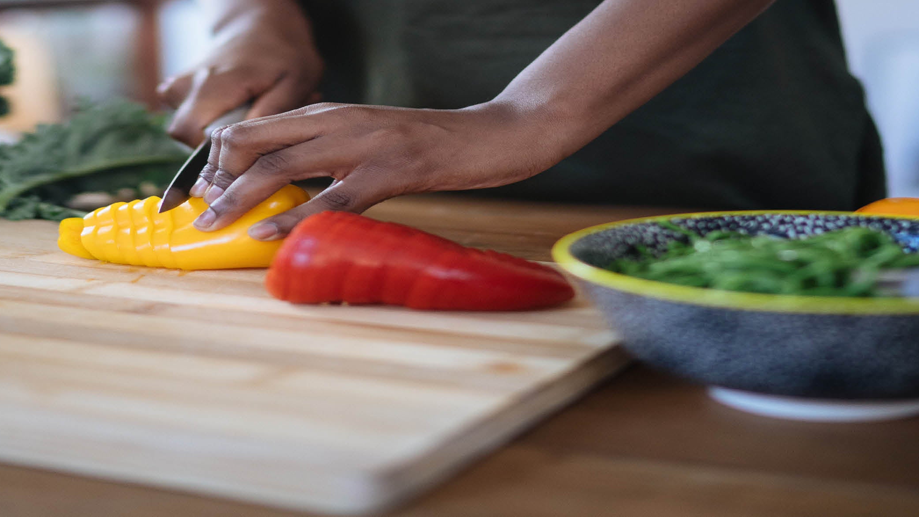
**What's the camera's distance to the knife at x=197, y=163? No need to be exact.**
about 751 mm

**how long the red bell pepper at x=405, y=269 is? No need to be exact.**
about 136 mm

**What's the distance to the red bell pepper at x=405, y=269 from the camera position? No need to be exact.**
about 627 mm

